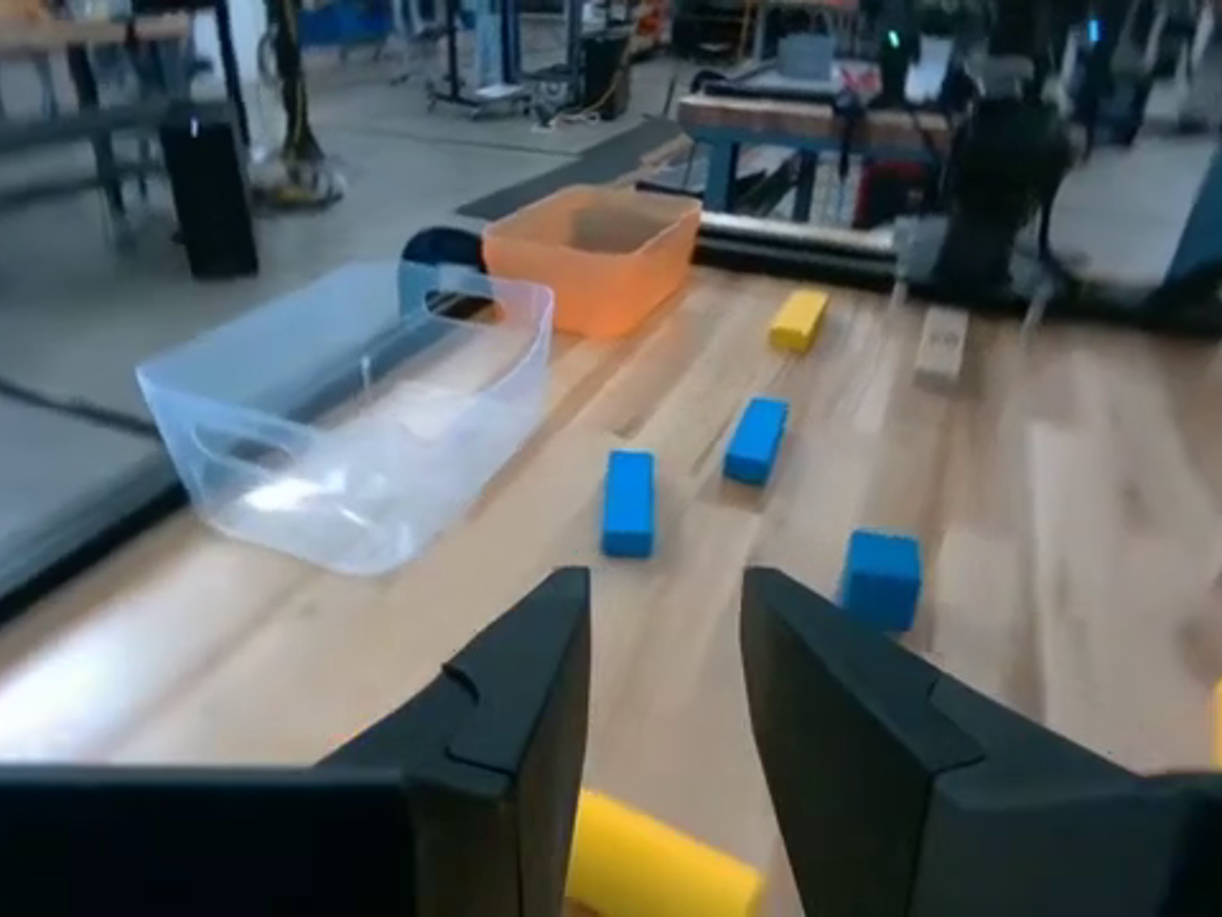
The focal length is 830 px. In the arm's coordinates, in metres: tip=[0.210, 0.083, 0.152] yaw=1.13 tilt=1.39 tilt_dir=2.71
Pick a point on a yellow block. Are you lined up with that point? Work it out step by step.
Yellow block: pixel (663, 854)
Going straight down, the gripper lands: below the image
Gap right in the image: about 0.005 m
Gap up in the image: about 0.064 m
Image right, in the arm's axes = (cos(yaw), sin(yaw)) = (cos(1.13), sin(1.13)) = (0.427, 0.904)
Image up, in the arm's axes = (-sin(yaw), cos(yaw)) = (-0.904, 0.427)
Move = gap right * image right + gap up * image up = 0.005 * (0.427, 0.904) + 0.064 * (-0.904, 0.427) = (-0.056, 0.032) m
New position = tip + move = (0.210, 0.083) + (-0.056, 0.032) = (0.154, 0.115) m
Distance to move = sqrt((-0.056)^2 + 0.032^2) = 0.064 m
Lined up (within 0.02 m)? 0.064 >= 0.02, so no
